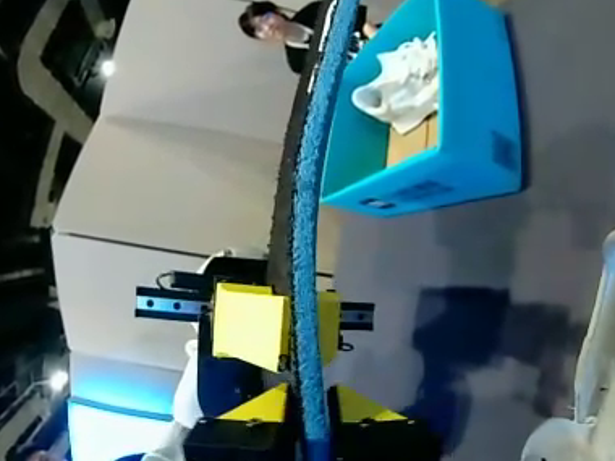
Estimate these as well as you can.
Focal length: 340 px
Compared with the insole @ (316,154), is the point at (70,285) farther from the camera? Return a boolean.
true
Which sits in front relative to the camera, the point at (269,114) or the point at (483,376)?
the point at (483,376)
I want to know how far the insole @ (316,154) is from the point at (525,157).
16in
Estimate the distance from the camera to the point at (164,206).
60in
Need depth of the point at (76,257) from the camera.
54in
What distance is the point at (453,440) from the camera at?
14in
